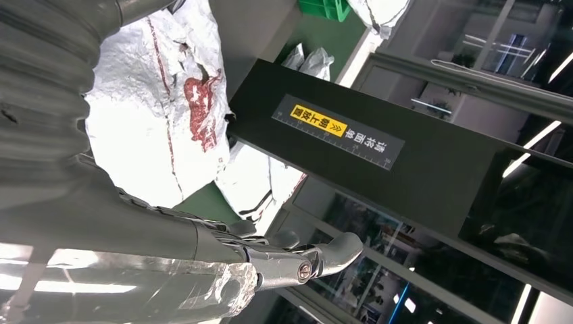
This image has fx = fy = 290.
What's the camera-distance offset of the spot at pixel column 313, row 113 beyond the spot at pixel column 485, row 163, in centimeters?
9.0 cm
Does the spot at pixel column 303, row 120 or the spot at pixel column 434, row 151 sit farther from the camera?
the spot at pixel column 303, row 120
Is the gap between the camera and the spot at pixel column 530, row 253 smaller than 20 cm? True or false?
false
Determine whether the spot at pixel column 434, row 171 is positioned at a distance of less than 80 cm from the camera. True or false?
true
